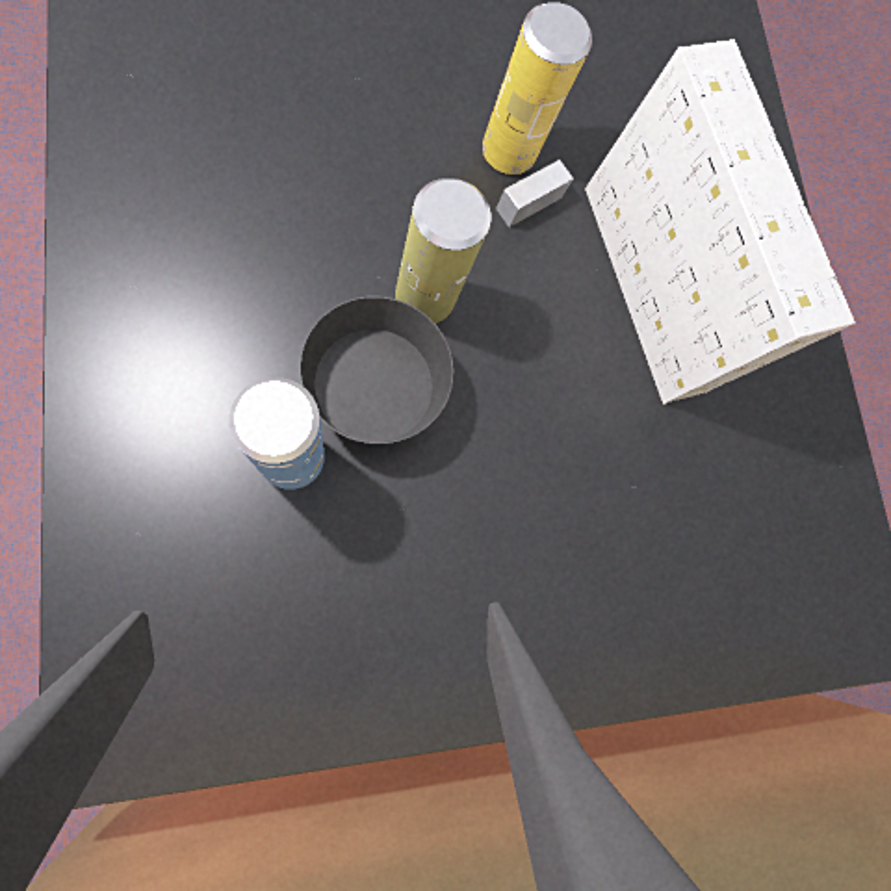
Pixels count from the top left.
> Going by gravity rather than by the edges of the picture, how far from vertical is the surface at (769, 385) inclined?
90°.
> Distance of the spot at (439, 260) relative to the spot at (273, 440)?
17 cm.
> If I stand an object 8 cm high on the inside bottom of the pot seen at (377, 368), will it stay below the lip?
No.
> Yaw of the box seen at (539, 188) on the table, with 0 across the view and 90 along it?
34°.
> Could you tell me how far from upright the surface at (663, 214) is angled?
0°.
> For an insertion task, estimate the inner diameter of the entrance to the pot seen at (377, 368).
12 cm.
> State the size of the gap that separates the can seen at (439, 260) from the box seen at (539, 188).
8 cm.
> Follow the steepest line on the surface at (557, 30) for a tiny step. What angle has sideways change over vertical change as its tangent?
90°.
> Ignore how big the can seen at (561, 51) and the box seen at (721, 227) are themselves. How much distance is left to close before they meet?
5 cm.
